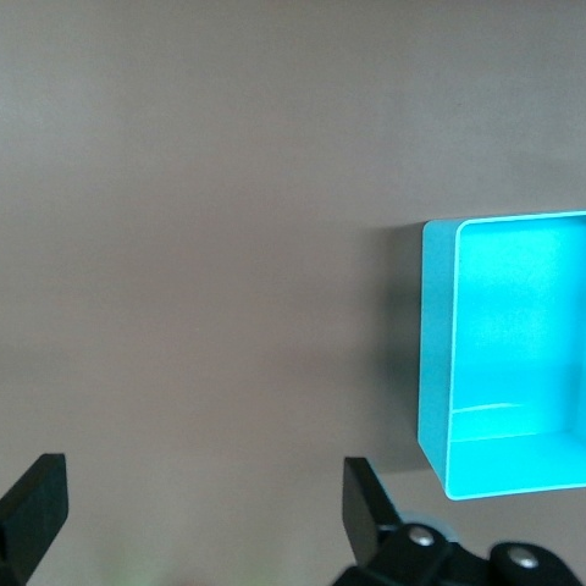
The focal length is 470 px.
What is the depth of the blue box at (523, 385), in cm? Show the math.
Physical size ≈ 32.4 cm
Endpoints: (523, 215), (523, 491)
Apparent size = 491 - 215 = 276 px
Depth = focal length * physical size / apparent size = 470 * 32.4 / 276 = 55.2 cm
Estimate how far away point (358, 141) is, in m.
0.537
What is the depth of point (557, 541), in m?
0.686
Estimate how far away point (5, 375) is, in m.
0.583
